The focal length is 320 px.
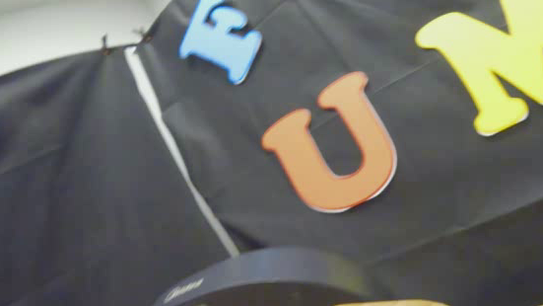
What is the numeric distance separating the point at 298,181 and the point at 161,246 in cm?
43.6

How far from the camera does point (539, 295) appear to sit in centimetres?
41.9

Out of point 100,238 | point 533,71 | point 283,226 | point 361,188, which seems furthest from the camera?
point 100,238

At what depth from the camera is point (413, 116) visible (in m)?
0.608

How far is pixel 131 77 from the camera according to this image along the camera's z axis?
969 millimetres

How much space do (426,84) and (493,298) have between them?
1.782 feet

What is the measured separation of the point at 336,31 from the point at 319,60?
0.306ft

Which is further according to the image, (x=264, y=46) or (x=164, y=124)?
(x=164, y=124)

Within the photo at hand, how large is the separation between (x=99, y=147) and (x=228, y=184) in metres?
0.496

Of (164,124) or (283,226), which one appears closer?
(283,226)

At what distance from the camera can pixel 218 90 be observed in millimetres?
878

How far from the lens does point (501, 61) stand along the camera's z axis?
487 millimetres

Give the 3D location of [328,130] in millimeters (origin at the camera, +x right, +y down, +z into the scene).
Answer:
(128, -59, 717)

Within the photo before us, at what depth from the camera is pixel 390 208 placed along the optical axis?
0.635 meters

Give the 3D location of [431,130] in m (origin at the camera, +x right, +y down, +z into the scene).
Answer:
(0.318, -0.062, 0.587)

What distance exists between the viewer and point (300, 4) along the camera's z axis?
752mm

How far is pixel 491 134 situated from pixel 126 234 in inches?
38.86

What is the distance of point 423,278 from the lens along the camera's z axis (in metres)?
0.586

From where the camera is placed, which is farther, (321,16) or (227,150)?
(227,150)

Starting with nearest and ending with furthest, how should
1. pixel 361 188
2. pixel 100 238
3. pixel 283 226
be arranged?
pixel 361 188 → pixel 283 226 → pixel 100 238

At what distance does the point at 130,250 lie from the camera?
851 millimetres

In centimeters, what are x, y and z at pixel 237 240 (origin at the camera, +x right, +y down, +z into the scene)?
(-9.8, 26.4, 83.1)

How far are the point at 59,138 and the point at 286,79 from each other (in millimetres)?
843
